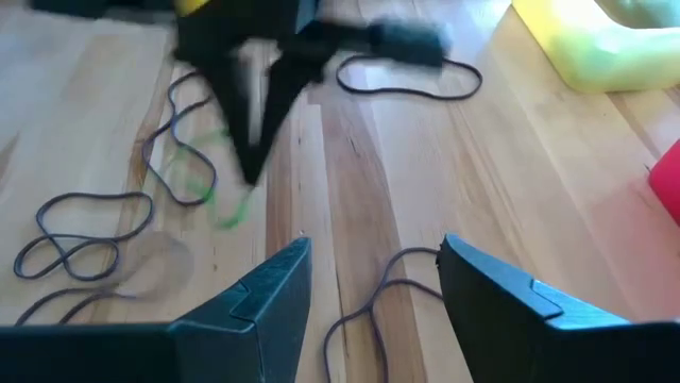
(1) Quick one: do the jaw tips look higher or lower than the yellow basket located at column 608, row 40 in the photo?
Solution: lower
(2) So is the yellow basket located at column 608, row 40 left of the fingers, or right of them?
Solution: right
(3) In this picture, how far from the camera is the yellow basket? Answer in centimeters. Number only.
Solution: 27.2
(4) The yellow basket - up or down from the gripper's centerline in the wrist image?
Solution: up
